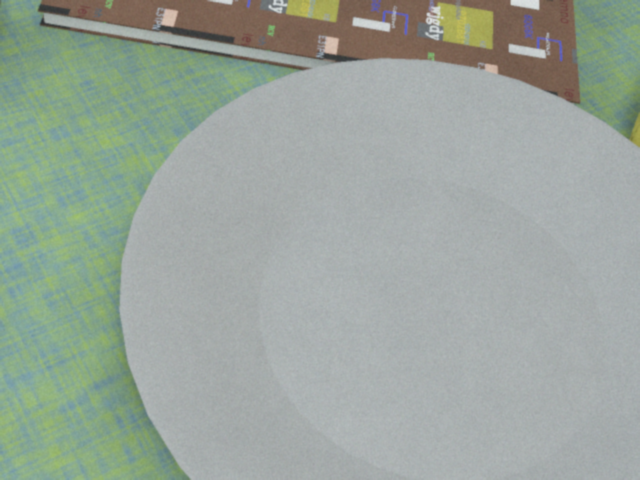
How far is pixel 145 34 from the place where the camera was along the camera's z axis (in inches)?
17.26

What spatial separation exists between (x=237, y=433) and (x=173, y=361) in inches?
1.30

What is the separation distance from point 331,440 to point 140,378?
70 mm

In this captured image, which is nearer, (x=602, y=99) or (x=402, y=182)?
(x=402, y=182)

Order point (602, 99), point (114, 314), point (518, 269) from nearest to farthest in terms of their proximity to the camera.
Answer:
point (114, 314) < point (518, 269) < point (602, 99)

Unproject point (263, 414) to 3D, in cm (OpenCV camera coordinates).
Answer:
(-1.9, 6.0, 33.2)

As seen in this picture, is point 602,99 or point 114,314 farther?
point 602,99

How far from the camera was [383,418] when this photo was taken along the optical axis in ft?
1.122

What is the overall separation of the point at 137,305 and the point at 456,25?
21.9 centimetres

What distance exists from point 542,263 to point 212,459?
16.1cm

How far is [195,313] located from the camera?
13.65 inches

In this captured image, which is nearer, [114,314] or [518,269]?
[114,314]

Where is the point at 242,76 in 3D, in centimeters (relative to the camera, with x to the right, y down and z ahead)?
(-3.5, -7.4, 43.6)

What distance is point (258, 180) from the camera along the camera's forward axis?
38.8 centimetres

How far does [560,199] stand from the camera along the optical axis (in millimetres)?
405

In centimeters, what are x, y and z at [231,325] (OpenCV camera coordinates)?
(-3.2, 3.1, 35.2)

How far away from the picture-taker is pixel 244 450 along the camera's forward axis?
12.47 inches

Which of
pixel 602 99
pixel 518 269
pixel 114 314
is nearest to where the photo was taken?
pixel 114 314

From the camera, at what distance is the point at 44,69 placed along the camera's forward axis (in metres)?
0.424

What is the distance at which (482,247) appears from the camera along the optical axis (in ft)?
1.285

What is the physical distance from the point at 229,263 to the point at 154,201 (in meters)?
0.036

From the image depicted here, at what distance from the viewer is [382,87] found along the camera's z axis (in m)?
0.415

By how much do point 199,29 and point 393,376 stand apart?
0.612ft
